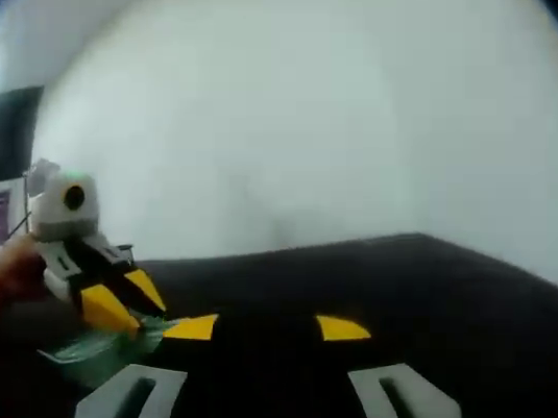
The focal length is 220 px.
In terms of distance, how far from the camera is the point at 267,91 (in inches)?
24.36

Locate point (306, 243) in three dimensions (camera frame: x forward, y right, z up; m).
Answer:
(0.619, 0.077, -0.097)

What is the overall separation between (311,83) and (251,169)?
32.3 cm

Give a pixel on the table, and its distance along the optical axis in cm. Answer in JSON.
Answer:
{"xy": [440, 288], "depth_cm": 19.0}

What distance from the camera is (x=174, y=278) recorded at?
42.6 cm

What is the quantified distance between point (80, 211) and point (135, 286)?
0.324 ft

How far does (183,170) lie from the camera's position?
689 mm

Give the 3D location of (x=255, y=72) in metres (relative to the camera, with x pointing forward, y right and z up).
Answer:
(0.624, -0.072, 0.450)

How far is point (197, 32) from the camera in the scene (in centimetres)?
66.2

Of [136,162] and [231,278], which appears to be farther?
[136,162]

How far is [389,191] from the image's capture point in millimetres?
560

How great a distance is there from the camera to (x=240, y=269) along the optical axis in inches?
18.06

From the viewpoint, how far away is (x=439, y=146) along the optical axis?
0.348 metres

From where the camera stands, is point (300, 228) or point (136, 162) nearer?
point (300, 228)

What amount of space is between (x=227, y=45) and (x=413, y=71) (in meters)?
0.641

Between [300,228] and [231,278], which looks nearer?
[231,278]

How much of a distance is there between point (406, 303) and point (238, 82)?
73.3 centimetres

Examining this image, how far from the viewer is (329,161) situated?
594 mm
